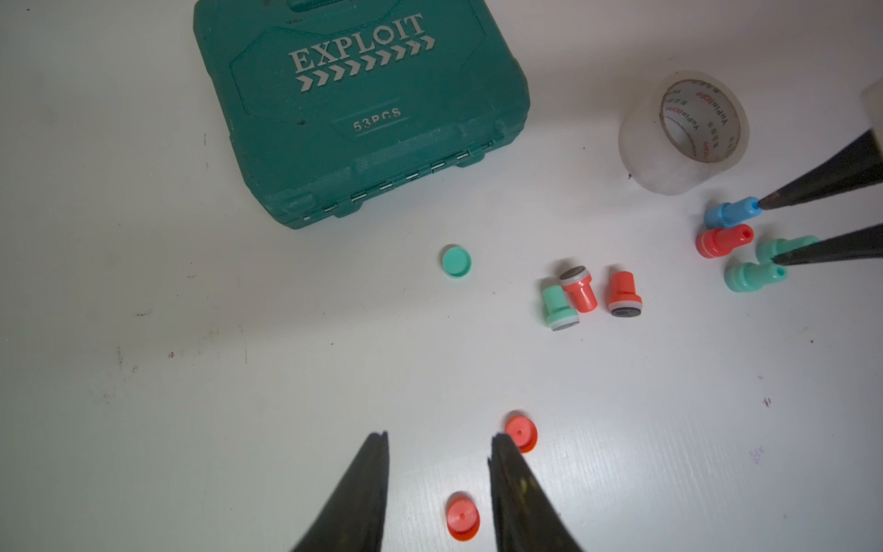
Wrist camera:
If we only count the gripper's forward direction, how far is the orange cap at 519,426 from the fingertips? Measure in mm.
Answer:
116
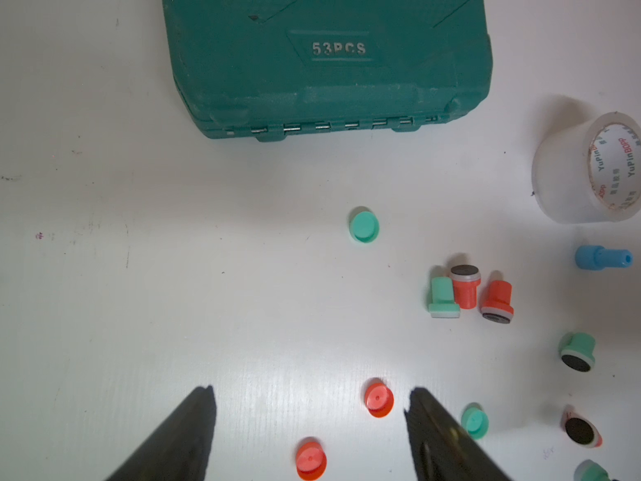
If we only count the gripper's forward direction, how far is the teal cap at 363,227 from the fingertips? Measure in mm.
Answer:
168
